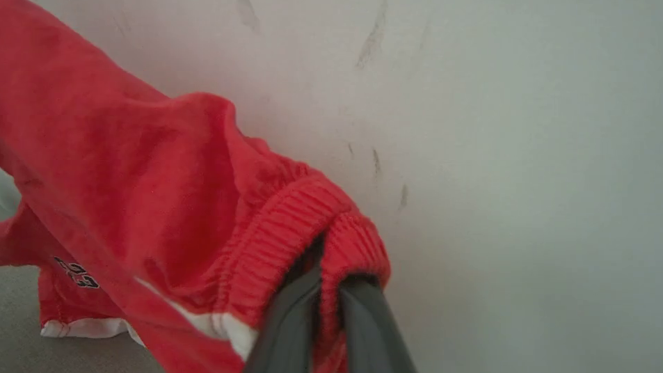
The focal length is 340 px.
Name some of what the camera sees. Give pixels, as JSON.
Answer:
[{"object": "bright red soft fabric shorts", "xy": [117, 188]}]

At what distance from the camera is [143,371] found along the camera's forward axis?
284mm

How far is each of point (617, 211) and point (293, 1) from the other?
0.140 meters

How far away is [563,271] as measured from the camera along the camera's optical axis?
13.9cm

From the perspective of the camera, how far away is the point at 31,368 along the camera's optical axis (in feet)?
0.845

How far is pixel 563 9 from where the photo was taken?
96 millimetres

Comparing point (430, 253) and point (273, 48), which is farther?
point (430, 253)

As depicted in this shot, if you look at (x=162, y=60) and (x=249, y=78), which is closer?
(x=249, y=78)

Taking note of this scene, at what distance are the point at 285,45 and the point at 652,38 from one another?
120 millimetres

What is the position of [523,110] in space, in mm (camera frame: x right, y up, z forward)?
(64, 25, 115)

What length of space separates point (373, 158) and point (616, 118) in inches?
3.35

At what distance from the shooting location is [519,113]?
116 mm

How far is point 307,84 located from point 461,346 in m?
0.166

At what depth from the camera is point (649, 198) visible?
11.1 cm

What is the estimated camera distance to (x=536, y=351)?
0.557ft

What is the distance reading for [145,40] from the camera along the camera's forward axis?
18.0 cm

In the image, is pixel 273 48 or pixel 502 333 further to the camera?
pixel 502 333

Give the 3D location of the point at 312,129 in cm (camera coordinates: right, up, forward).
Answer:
(-0.9, 2.6, 16.0)
